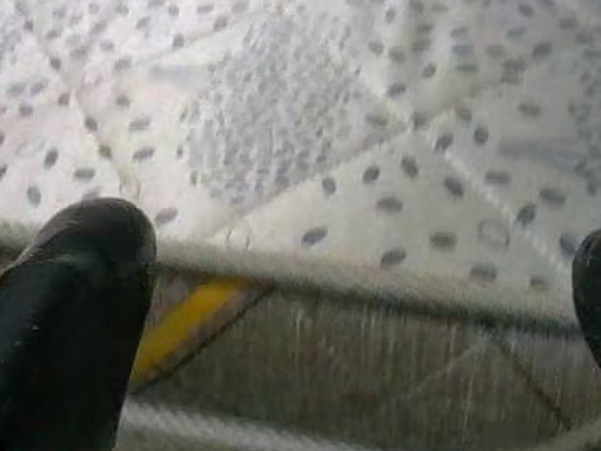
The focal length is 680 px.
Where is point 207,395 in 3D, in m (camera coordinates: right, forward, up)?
(-0.034, 0.249, -0.062)

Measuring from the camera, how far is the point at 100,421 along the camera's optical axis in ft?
0.272

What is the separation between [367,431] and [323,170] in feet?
0.309

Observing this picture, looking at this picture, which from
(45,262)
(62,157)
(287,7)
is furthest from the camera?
(287,7)

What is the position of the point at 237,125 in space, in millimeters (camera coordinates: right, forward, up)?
(-25, 269, 40)

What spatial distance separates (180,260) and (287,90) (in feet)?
0.293

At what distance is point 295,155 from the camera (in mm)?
255

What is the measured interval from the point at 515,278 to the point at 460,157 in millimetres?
54

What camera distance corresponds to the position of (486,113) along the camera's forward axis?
0.846 ft

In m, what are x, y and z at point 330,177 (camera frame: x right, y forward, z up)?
(0.011, 0.247, 0.018)

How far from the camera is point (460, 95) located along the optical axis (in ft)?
0.871

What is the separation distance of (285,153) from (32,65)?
0.450ft

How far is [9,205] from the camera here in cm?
25.8

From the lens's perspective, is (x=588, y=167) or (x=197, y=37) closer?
(x=588, y=167)

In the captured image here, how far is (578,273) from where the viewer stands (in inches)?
4.00

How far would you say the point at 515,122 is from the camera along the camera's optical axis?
0.254 meters

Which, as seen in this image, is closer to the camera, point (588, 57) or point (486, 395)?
point (486, 395)

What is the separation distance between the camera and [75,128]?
11.04 inches

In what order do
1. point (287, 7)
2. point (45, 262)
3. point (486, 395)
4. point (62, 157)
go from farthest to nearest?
point (287, 7)
point (62, 157)
point (486, 395)
point (45, 262)

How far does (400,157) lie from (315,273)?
5.8cm

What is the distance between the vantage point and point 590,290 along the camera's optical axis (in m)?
0.097

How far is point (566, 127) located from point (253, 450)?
6.65 inches
